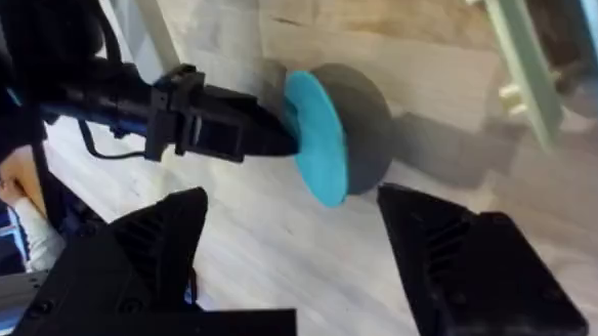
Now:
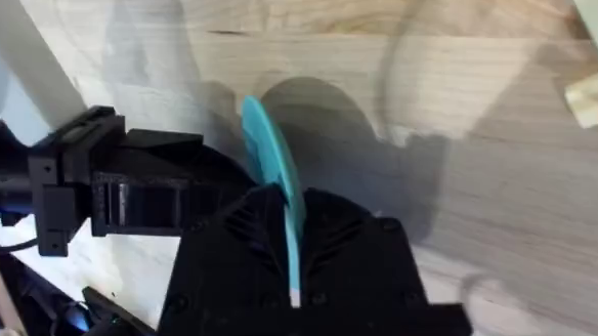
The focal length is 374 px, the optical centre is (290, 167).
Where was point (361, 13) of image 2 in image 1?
[383, 21]
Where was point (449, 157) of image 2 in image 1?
[428, 130]
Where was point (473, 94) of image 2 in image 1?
[449, 87]
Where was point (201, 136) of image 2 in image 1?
[255, 97]
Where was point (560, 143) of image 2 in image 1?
[500, 127]
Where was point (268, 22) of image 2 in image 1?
[317, 17]
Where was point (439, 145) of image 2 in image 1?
[423, 122]
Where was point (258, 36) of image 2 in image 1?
[309, 27]
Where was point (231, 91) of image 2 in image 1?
[284, 67]
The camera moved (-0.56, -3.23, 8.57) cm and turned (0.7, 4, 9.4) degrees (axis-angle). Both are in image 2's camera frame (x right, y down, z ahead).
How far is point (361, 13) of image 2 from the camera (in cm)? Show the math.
In image 1: (383, 21)
Lens distortion: small
Without the rotation = (383, 21) rotated by (-0.7, -4, -9.4) degrees = (331, 17)
Shift in x = 331 - 361 = -30 px
Pixels from centre = 331 - 290 = 41 px
Depth = (focal length × move right - pixels from centre × move ahead) / shift = (374 × (-0.56) - 41 × 8.57) / (-30) = (-209.44 - 351.37) / (-30) = -560.81 / (-30) = 18.7 cm
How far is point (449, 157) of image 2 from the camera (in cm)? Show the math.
In image 1: (428, 130)
Lens distortion: small
Without the rotation = (428, 130) rotated by (-0.7, -4, -9.4) degrees = (392, 116)
Shift in x = 392 - 449 = -57 px
Pixels from centre = 392 - 290 = 102 px
Depth = (focal length × move right - pixels from centre × move ahead) / shift = (374 × (-0.56) - 102 × 8.57) / (-57) = (-209.44 - 874.14) / (-57) = -1083.58 / (-57) = 19.0 cm
